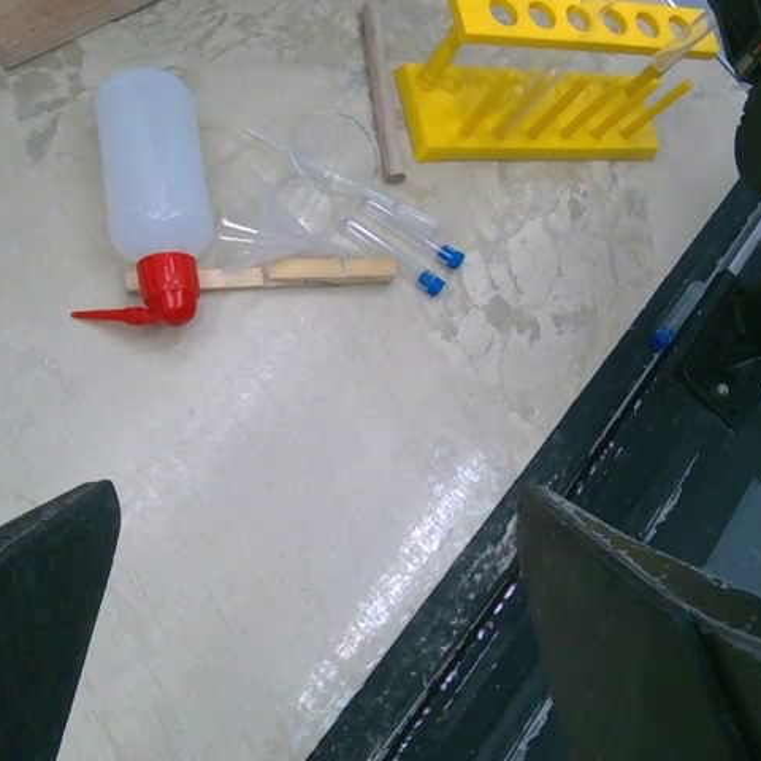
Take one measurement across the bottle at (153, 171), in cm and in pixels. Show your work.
Actual size ~ 14.9 cm
Edge pixels: (138, 323), (164, 71)
Size in the image = sqrt((164 - 138)**2 + (323 - 71)**2) = 253 px
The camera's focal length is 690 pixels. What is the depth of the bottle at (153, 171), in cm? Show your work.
Depth = focal length * actual size / size in the image = 690 * 14.9 / 253 = 40.6 cm
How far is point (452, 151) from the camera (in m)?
0.514
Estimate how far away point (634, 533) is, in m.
0.488
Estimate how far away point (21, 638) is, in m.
0.102
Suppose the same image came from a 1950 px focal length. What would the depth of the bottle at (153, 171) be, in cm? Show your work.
Depth = focal length * actual size / size in the image = 1950 * 14.9 / 253 = 114.8 cm
